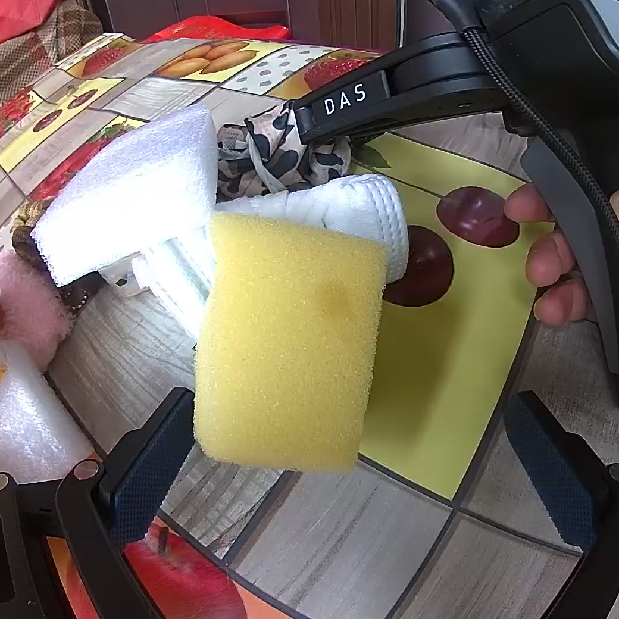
open gripper how much for the yellow sponge @ (293, 310)? Answer in a sentence. The yellow sponge @ (293, 310) is approximately 4 centimetres in width.
Report the point-to-point distance between the white foam block @ (147, 189) and the yellow sponge @ (293, 310). Answer in a sentence. Going straight from the white foam block @ (147, 189) to the yellow sponge @ (293, 310) covers 5 centimetres.
